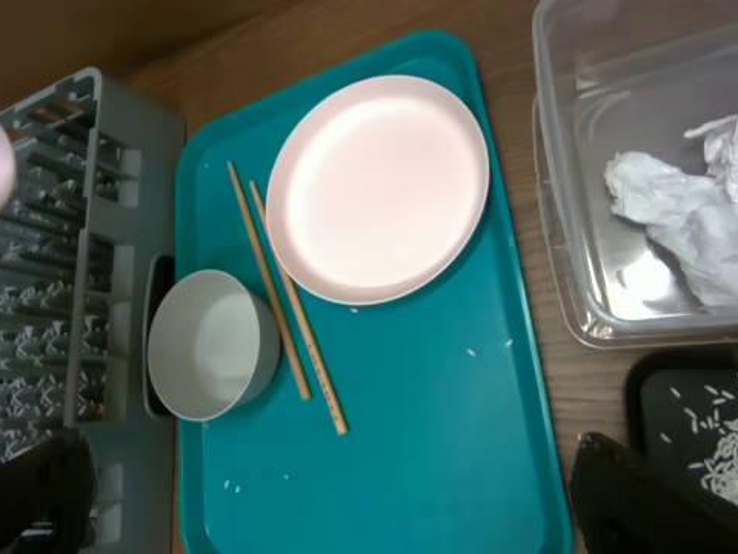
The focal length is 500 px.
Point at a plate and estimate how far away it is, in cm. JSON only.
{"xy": [377, 190], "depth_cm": 40.3}
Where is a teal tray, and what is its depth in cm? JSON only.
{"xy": [435, 482], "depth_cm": 33.9}
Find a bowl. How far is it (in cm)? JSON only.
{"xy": [214, 340], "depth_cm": 45.3}
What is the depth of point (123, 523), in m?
0.403
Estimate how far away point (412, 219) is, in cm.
38.3
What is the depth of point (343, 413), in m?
0.381
